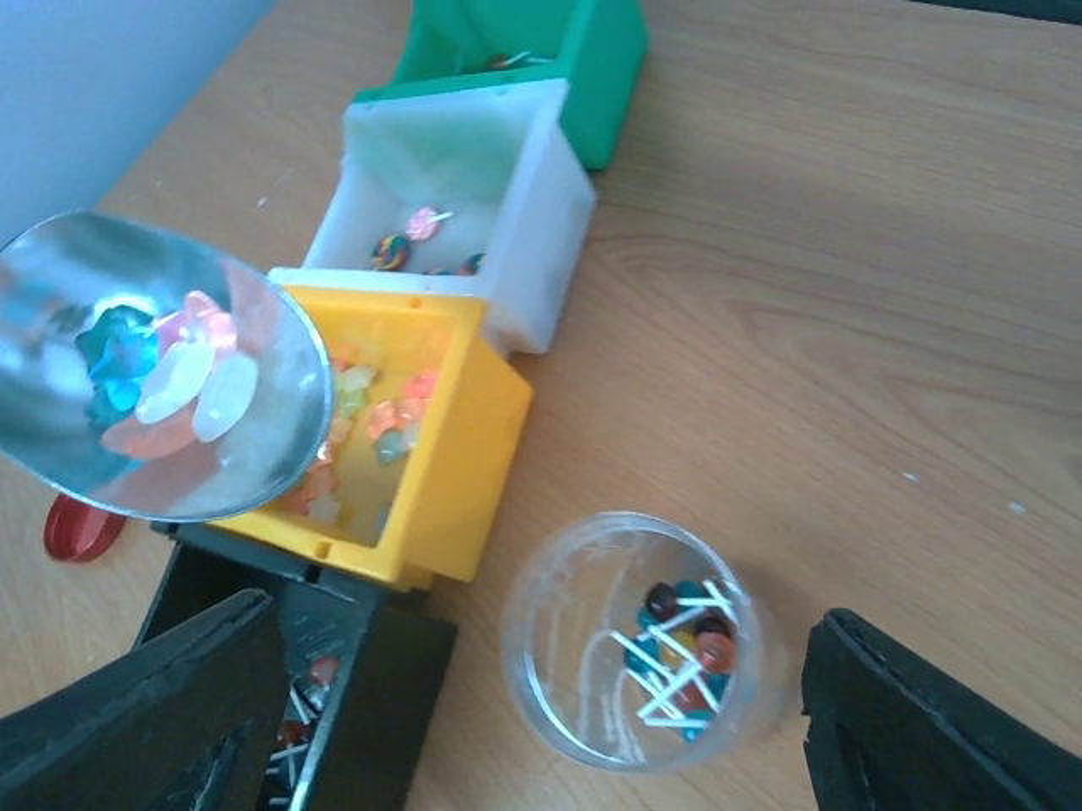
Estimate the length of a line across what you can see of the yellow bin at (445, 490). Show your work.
Real size ~ 11.9 cm
Edge pixels: (338, 568), (425, 296)
Apparent size = sqrt((425 - 338)**2 + (568 - 296)**2) = 286 px
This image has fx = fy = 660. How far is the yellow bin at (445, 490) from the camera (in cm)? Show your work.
Depth = focal length * real size / apparent size = 660 * 11.9 / 286 = 27.5 cm
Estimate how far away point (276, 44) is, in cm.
62.1
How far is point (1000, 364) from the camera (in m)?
0.259
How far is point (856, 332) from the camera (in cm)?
28.8
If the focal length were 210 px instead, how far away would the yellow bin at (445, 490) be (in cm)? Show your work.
Depth = focal length * real size / apparent size = 210 * 11.9 / 286 = 8.7 cm
